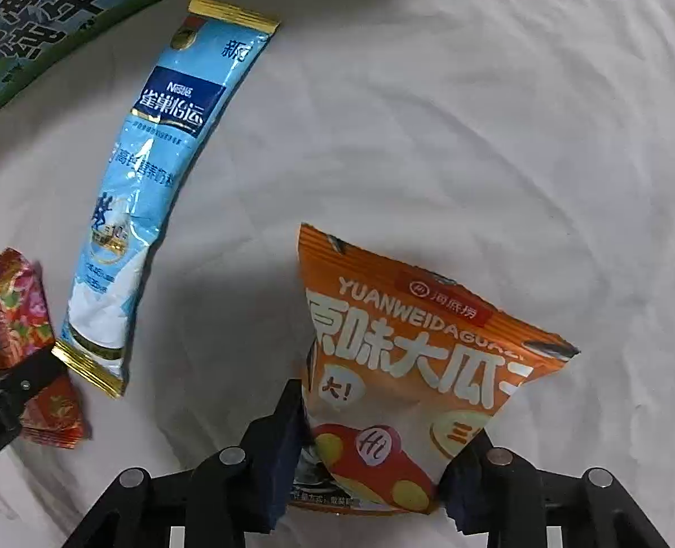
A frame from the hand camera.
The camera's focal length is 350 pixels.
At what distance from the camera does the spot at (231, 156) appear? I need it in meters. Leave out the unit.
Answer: 0.123
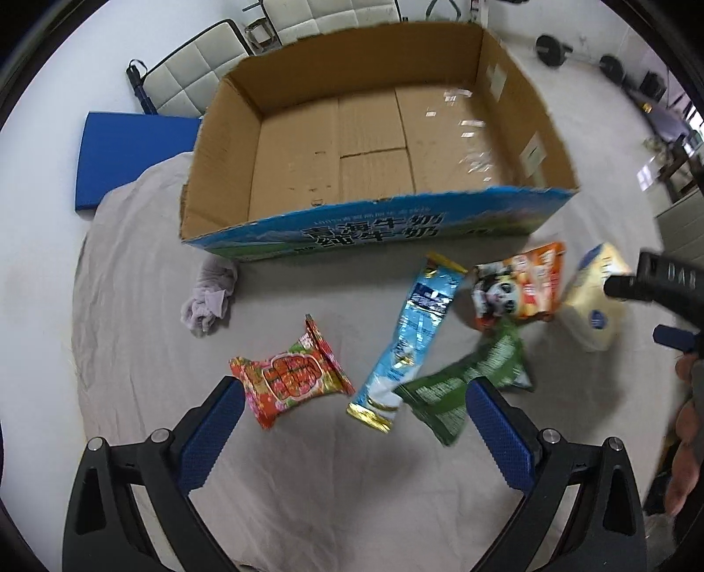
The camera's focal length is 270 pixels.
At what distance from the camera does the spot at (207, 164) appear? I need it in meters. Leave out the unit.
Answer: 0.227
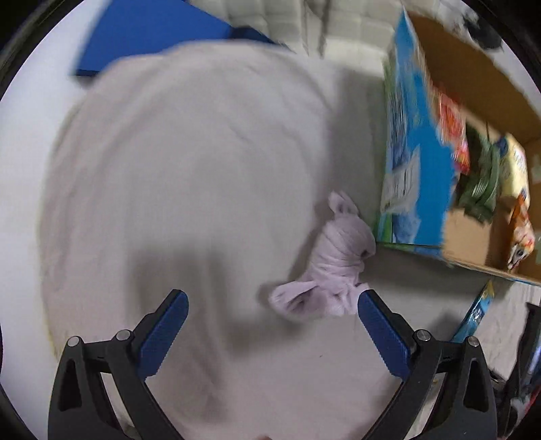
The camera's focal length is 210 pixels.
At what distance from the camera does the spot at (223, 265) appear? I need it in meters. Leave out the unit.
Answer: 0.177
